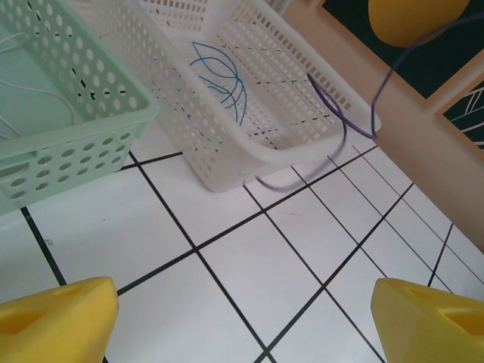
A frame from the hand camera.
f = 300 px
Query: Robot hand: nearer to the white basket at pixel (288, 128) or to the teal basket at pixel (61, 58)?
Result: teal basket
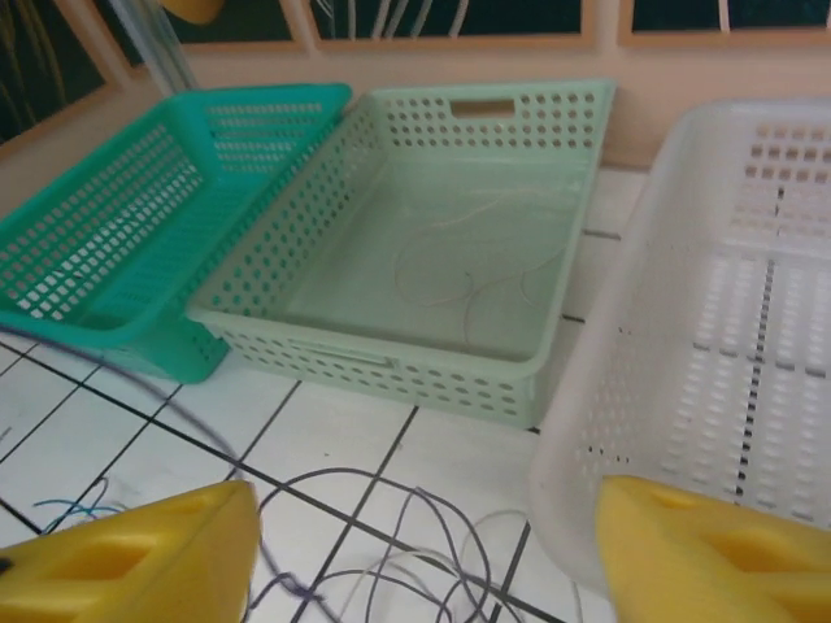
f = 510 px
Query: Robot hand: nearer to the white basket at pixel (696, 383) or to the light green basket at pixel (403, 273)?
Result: white basket
